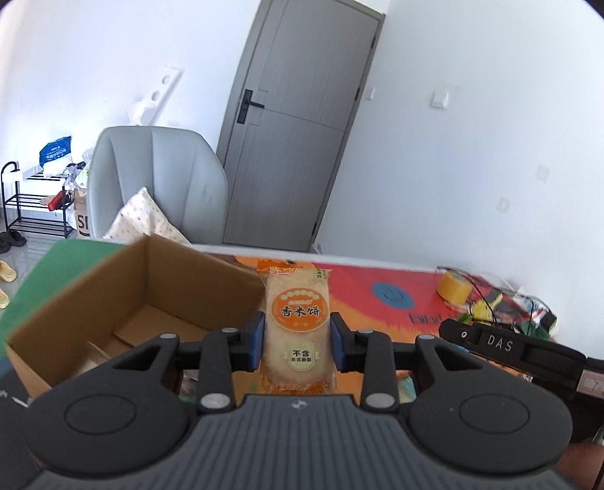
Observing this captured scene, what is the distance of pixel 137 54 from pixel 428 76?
1.720 metres

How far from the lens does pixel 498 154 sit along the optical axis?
0.812 m

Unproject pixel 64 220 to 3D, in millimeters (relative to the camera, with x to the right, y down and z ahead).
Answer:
(-1535, -211, 1365)

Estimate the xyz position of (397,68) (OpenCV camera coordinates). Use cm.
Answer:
(61.6, -113.3, 138.2)

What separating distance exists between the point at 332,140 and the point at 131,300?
6.201ft

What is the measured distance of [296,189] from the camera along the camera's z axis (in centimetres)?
201.5

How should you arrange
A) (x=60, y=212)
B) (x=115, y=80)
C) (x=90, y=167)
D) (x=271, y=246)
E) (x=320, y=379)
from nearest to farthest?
1. (x=320, y=379)
2. (x=90, y=167)
3. (x=115, y=80)
4. (x=60, y=212)
5. (x=271, y=246)

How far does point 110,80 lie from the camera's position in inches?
48.43

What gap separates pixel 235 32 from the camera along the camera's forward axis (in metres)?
1.334

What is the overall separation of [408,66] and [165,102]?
58.62 inches

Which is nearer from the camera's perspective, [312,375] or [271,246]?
[312,375]

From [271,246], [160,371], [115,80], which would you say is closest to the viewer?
[160,371]

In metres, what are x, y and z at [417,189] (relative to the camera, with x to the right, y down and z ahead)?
(0.574, -0.301, 1.243)

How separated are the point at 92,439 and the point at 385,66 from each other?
203.1 cm

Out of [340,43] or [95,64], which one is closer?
[95,64]

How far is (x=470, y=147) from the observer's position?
94.1 cm

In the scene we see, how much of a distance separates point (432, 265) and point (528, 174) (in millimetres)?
573

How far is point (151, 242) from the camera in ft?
0.919

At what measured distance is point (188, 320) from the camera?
1.008 feet

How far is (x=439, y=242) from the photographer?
3.572ft

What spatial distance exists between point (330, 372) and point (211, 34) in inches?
75.71

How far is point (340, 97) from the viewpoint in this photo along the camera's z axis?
5.742 feet

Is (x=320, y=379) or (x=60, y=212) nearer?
(x=320, y=379)
